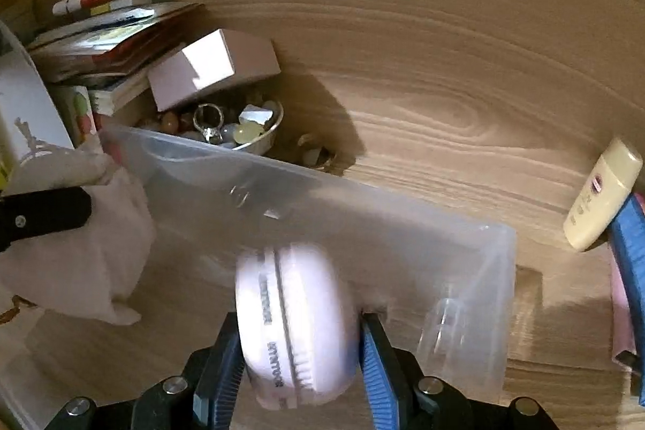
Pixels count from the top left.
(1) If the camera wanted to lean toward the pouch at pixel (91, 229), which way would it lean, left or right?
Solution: left
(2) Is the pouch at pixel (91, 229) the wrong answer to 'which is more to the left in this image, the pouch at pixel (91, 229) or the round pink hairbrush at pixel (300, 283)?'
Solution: no
